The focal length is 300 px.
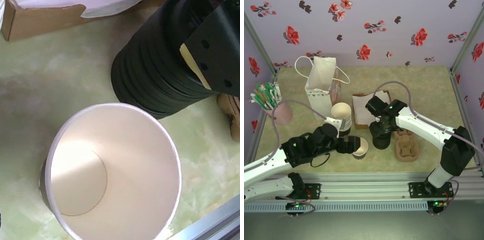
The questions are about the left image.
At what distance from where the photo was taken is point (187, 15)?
21.7cm

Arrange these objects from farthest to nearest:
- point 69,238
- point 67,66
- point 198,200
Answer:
point 198,200 > point 67,66 > point 69,238

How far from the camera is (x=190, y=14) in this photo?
21.8cm

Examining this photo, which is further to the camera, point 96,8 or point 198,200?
point 198,200

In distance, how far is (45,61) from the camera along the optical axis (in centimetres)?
29.5

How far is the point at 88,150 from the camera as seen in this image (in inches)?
11.52

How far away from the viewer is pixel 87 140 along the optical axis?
0.276 meters

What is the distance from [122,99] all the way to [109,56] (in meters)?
0.053

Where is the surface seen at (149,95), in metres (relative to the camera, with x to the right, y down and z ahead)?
(0.026, -0.022, 0.267)

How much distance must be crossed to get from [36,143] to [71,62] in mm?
87

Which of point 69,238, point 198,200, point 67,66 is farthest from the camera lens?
point 198,200

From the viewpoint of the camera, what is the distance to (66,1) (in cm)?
27.8

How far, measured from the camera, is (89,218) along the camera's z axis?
26.6cm

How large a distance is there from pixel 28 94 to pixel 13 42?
2.03 inches

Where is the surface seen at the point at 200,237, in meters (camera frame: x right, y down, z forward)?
(0.085, 0.123, 0.324)

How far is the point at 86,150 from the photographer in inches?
11.49

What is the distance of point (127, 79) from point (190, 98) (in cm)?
6.3

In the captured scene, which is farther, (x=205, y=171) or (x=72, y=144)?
(x=205, y=171)

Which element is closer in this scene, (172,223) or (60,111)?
(60,111)

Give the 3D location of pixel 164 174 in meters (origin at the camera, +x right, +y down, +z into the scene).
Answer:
(0.031, 0.037, 0.212)

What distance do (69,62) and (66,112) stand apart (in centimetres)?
5.1

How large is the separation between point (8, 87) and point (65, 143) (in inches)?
2.82

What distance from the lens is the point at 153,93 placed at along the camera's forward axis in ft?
0.855
